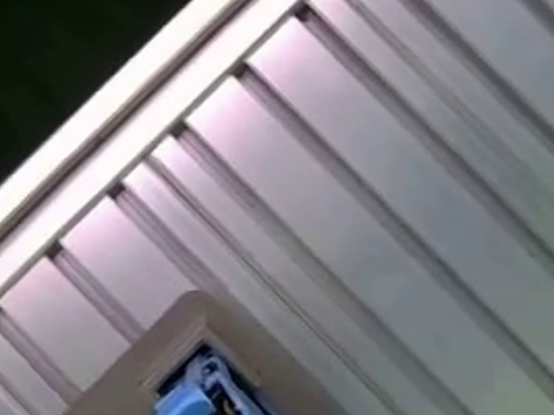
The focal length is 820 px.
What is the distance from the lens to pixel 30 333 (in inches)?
14.30

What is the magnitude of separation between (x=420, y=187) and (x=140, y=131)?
131 millimetres

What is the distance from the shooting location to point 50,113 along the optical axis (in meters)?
1.137

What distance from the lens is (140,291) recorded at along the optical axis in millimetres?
369

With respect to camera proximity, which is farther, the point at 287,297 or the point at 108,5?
the point at 108,5

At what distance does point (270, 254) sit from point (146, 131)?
80 mm

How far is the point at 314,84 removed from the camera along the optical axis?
0.384 meters

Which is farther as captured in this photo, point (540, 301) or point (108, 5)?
point (108, 5)

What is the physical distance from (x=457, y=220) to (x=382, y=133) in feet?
0.172

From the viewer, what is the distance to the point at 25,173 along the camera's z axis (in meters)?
0.367

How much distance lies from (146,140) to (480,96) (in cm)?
15.5

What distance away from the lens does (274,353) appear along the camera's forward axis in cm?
37.0

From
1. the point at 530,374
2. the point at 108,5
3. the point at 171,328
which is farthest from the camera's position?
the point at 108,5

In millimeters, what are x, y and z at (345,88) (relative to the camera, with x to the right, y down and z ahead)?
(31, -55, 385)

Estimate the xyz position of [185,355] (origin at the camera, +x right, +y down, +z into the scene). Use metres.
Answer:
(-0.038, 0.062, 0.339)

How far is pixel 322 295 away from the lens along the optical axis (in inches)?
14.83

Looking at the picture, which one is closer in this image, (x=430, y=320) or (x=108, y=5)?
(x=430, y=320)

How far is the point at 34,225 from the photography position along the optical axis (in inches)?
14.47

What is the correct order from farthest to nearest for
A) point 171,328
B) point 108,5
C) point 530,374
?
point 108,5
point 530,374
point 171,328

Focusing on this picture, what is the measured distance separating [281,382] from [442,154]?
0.420 ft

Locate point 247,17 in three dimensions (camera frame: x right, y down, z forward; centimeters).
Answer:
(-1.4, -8.8, 38.5)

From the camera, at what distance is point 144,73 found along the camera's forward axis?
0.376 m

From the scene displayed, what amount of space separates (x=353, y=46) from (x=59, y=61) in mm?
844
